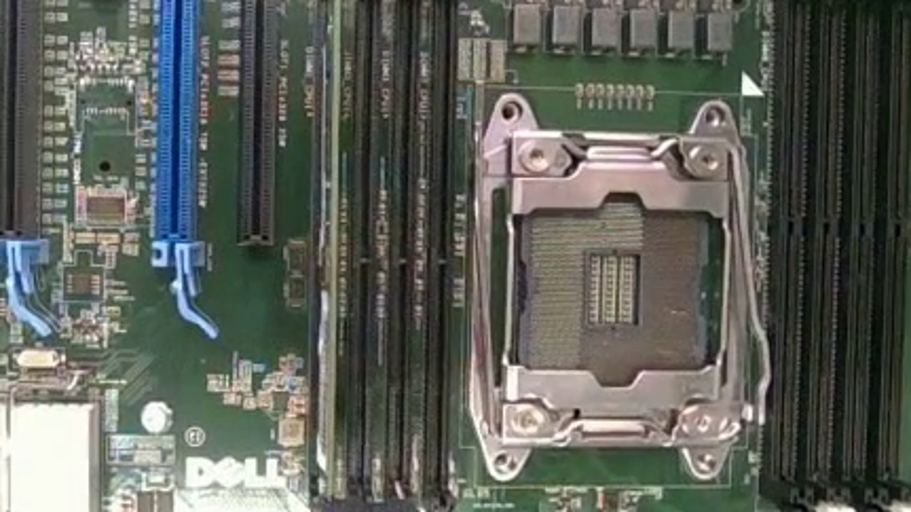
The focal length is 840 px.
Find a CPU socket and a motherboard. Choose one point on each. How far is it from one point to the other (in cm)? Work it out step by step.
CPU socket: at (618, 335), depth ≈ 22.3 cm
Motherboard: at (265, 134), depth ≈ 21.5 cm
Offset in the image plane ≈ 10.8 cm
Depth offset = 22.3 − 21.5 = 0.8 cm
Straight-line distance = √(offset in the image plane² + depth offset²) = √(10.8² + 0.8²) = 10.8 cm
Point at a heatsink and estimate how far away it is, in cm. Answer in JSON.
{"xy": [7, 472], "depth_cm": 20.9}
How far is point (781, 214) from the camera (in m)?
0.223
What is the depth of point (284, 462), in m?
0.222
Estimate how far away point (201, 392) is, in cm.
22.1
